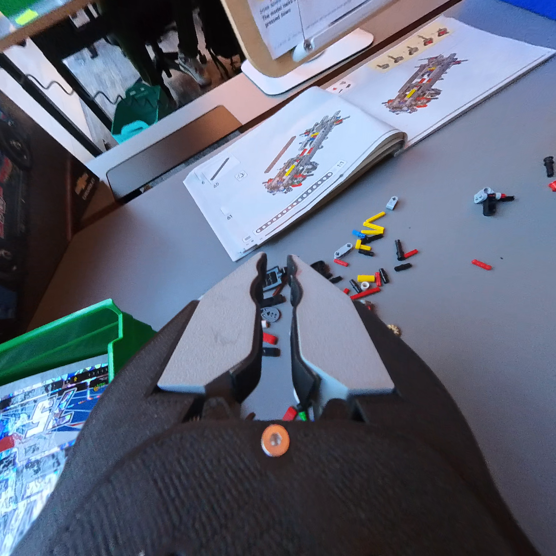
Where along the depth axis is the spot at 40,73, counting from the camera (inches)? roughly 99.4 inches
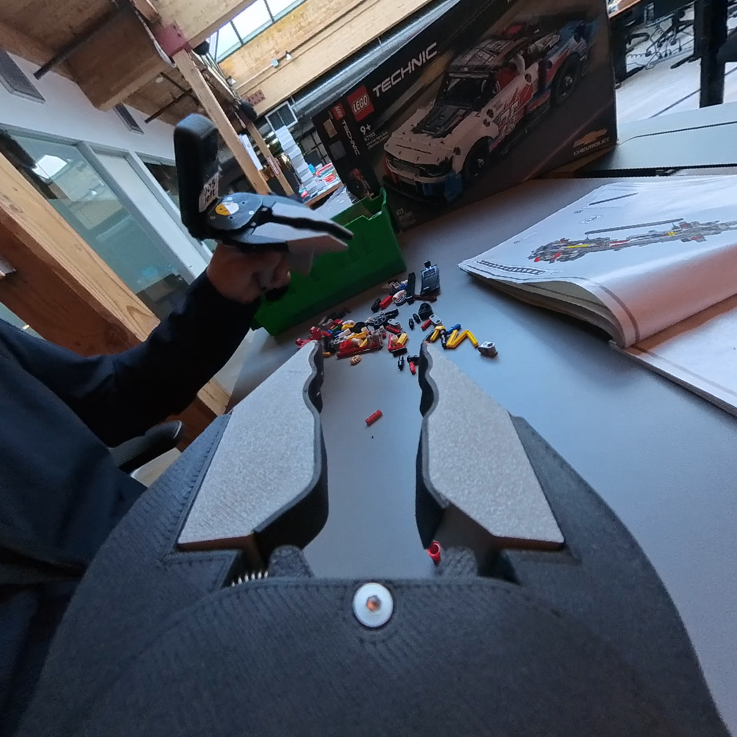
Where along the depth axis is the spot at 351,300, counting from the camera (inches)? roughly 21.5 inches
